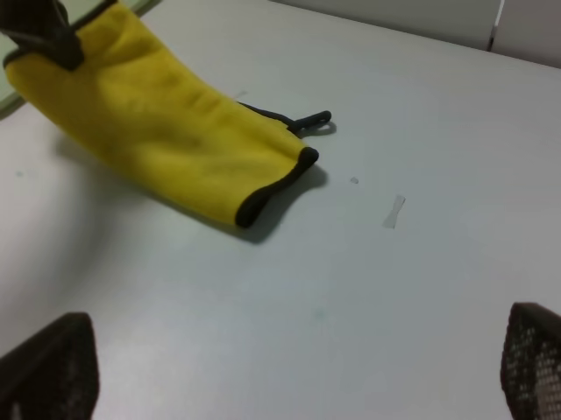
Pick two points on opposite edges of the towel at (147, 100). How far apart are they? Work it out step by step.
True size: about 12.2 cm
Opposite edges: (112, 167), (172, 54)
Apparent size = sqrt((172 - 112)^2 + (167 - 54)^2) = 128 px
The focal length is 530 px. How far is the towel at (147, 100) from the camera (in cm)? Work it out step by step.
Depth = focal length * true size / apparent size = 530 * 12.2 / 128 = 50.5 cm
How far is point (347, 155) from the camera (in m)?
0.53
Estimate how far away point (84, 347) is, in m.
0.11
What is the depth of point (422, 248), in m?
0.45
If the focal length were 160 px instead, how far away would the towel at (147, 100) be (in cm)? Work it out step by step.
Depth = focal length * true size / apparent size = 160 * 12.2 / 128 = 15.2 cm
